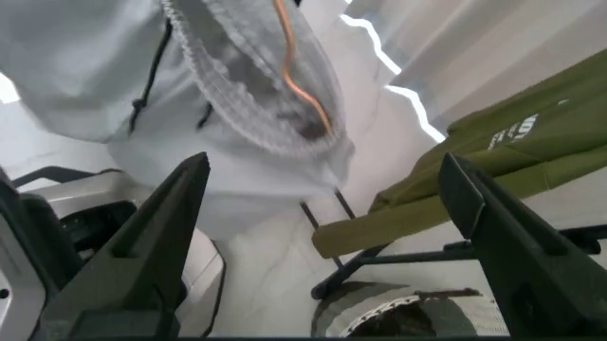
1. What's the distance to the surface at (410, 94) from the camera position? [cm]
143.1 cm
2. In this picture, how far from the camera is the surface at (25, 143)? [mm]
895 mm
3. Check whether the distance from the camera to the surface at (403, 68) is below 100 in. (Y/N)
Y
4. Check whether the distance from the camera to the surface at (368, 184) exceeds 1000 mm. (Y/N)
Y
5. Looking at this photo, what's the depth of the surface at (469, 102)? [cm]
121.1 cm
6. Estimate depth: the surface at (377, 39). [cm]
147.3 cm
